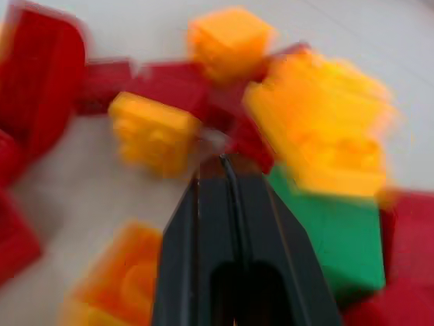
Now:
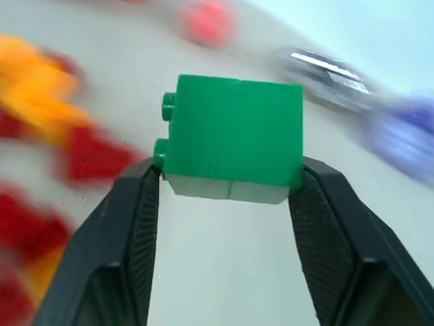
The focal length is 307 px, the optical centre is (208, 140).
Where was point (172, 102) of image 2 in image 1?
moved
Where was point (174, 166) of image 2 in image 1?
moved
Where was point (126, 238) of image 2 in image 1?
on the gripper
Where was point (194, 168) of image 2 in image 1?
moved
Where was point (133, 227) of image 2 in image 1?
on the gripper
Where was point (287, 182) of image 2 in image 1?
moved
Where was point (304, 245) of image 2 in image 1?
on the gripper
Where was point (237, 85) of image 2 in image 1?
moved
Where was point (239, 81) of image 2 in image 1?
moved
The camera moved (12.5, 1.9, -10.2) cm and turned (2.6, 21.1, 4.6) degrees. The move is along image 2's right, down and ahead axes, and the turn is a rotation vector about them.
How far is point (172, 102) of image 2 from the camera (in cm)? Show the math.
In image 1: it moved, so can't triangulate
Depth ≈ 10.0 cm
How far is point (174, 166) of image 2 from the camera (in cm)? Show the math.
In image 1: it moved, so can't triangulate
Depth ≈ 9.0 cm
